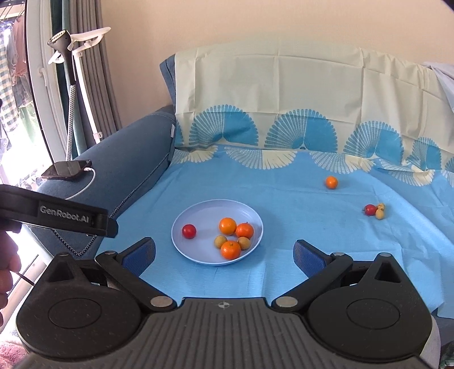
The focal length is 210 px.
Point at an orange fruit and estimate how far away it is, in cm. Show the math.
Location: (227, 226)
Endpoints: (219, 223), (235, 229)
Size in pixels = √((235 - 219)² + (229 - 223)²) = 17 px
Real size ≈ 3.7 cm
Distance from the camera = focal length · real size / size in pixels = 210 · 3.7 / 17 = 45.7 cm
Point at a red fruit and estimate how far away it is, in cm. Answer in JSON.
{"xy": [188, 231], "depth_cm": 44.1}
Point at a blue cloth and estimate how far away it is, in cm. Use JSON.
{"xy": [289, 195], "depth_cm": 55.3}
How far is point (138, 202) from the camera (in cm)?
54.8
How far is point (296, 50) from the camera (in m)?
0.592
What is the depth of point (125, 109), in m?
1.034
